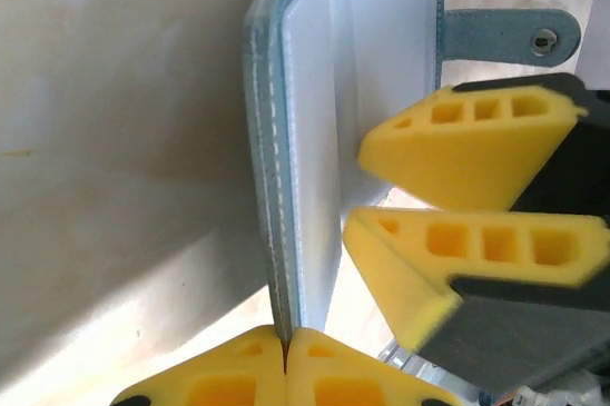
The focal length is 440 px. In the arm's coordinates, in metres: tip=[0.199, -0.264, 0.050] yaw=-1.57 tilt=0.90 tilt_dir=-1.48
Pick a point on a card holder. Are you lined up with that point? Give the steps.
Card holder: pixel (352, 35)
Where the gripper would land if lowered vertically: (175, 287)
Offset right in the image ≈ 0.061 m
Offset up in the image ≈ 0.061 m
Image right, in the arm's axes = (cos(yaw), sin(yaw)) = (cos(-1.57), sin(-1.57)) = (0.001, -1.000)
Image up, in the arm's axes = (-sin(yaw), cos(yaw)) = (1.000, 0.001)
Move = offset right * image right + offset up * image up = 0.061 * (0.001, -1.000) + 0.061 * (1.000, 0.001) = (0.061, -0.061) m
Goal = tip + move = (0.199, -0.264) + (0.061, -0.061) = (0.260, -0.325) m
Distance to move = sqrt(0.061^2 + (-0.061)^2) = 0.086 m
Lined up (within 0.02 m)? 0.086 >= 0.02, so no
